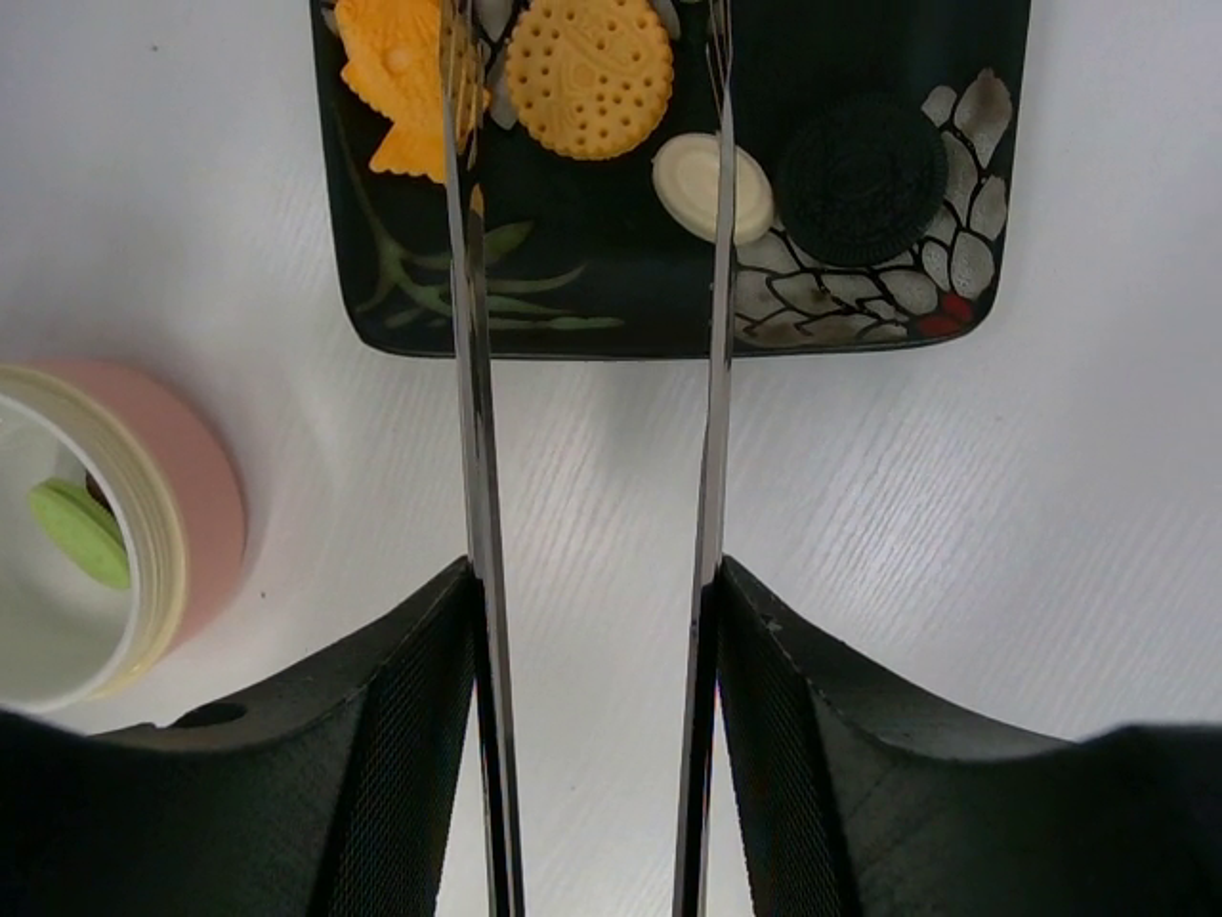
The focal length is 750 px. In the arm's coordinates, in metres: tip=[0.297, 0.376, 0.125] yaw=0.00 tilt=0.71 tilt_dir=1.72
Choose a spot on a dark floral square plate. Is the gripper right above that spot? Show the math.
Dark floral square plate: at (596, 277)
Where the gripper would land: (634, 469)
Offset right in the image ~ -0.012 m
Offset up in the image ~ 0.062 m
Image right, in the arm's axes = (cos(yaw), sin(yaw)) = (cos(0.00), sin(0.00)) = (1.000, 0.000)
Image up, in the arm's axes = (-sin(yaw), cos(yaw)) = (0.000, 1.000)
Move = offset right * image right + offset up * image up = -0.012 * (1.000, 0.000) + 0.062 * (0.000, 1.000) = (-0.012, 0.062) m
Target = tip + move = (0.297, 0.376) + (-0.012, 0.062) = (0.285, 0.438) m
Distance to move = sqrt((-0.012)**2 + 0.062**2) = 0.063 m
Lined up (within 0.02 m)? 0.063 >= 0.02, so no
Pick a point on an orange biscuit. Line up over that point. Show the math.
Orange biscuit: at (592, 65)
Where the gripper would land: (634, 469)
Offset right in the image ~ -0.012 m
Offset up in the image ~ 0.121 m
Image right, in the arm's axes = (cos(yaw), sin(yaw)) = (cos(0.00), sin(0.00)) = (1.000, 0.000)
Image up, in the arm's axes = (-sin(yaw), cos(yaw)) = (0.000, 1.000)
Move = offset right * image right + offset up * image up = -0.012 * (1.000, 0.000) + 0.121 * (0.000, 1.000) = (-0.012, 0.121) m
Target = tip + move = (0.297, 0.376) + (-0.012, 0.121) = (0.285, 0.497) m
Distance to move = sqrt((-0.012)**2 + 0.121**2) = 0.122 m
Already lined up (within 0.02 m)? 0.122 >= 0.02, so no
